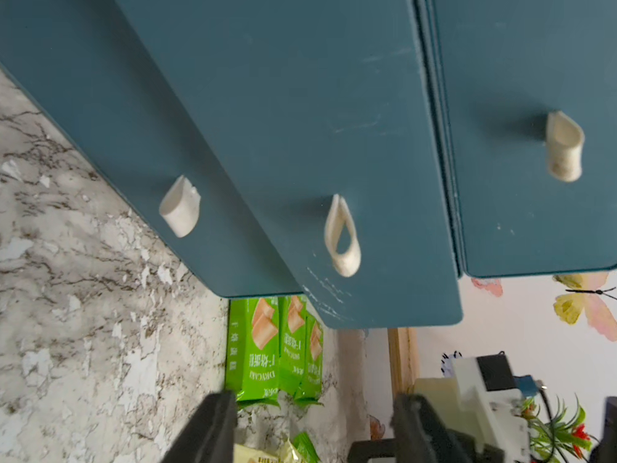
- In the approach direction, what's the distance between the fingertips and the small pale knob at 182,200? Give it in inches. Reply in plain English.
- Moving straight along its axis, the tool tip reaches the level of the small pale knob at 182,200 after 3.5 in.
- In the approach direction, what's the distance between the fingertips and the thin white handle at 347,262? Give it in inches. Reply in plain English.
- Moving straight along its axis, the tool tip reaches the level of the thin white handle at 347,262 after 2.1 in.
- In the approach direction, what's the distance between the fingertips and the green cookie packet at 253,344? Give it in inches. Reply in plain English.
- Moving straight along its axis, the tool tip reaches the level of the green cookie packet at 253,344 after 5.4 in.
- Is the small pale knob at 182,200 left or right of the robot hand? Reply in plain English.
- To bring the tool in line with the small pale knob at 182,200, nudge it left.
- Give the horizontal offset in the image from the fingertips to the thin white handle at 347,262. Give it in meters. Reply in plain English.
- Taken left-right from the claw, the thin white handle at 347,262 is located 0.012 m to the right.
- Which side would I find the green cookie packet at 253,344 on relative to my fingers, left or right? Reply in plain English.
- Relative to my fingers, the green cookie packet at 253,344 is on my left.
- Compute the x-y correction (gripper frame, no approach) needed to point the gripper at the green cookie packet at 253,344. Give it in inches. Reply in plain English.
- The sideways and vertical offset from the gripper's axis to the green cookie packet at 253,344 is 1.6 in to the left and 5.1 in down.
